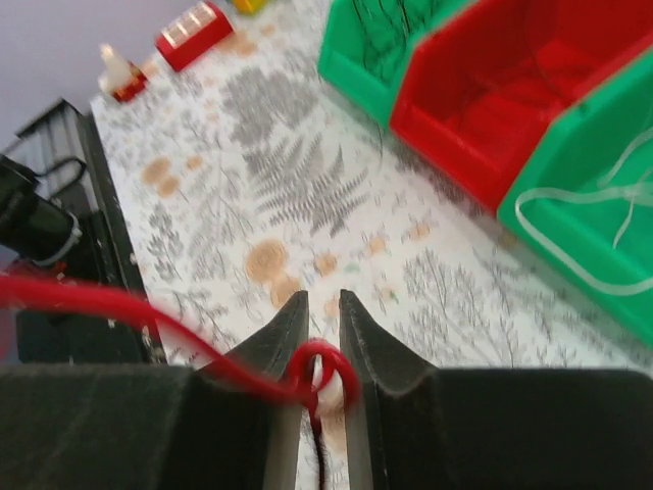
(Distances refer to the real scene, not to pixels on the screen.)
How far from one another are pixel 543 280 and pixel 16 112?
0.755 m

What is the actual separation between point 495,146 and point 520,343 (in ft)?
0.513

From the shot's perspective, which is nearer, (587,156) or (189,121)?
(587,156)

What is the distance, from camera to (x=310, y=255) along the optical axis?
330 millimetres

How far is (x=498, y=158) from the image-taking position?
30.9cm

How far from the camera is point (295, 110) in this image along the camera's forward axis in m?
0.426

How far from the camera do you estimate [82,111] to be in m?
0.660

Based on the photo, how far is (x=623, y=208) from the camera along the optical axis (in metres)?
0.257

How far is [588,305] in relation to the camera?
241 millimetres

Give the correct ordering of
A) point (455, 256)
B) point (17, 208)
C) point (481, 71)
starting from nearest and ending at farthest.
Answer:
point (455, 256), point (481, 71), point (17, 208)

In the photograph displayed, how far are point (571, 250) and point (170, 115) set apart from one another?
0.475 metres

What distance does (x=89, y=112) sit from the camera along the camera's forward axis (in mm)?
610

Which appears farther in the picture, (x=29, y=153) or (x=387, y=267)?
(x=29, y=153)

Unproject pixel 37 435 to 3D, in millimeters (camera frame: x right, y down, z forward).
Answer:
(-22, 14, 30)

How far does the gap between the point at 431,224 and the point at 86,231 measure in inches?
14.90

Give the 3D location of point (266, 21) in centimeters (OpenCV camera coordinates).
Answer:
(-8.1, -30.8, 53.9)

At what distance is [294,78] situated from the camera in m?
0.455
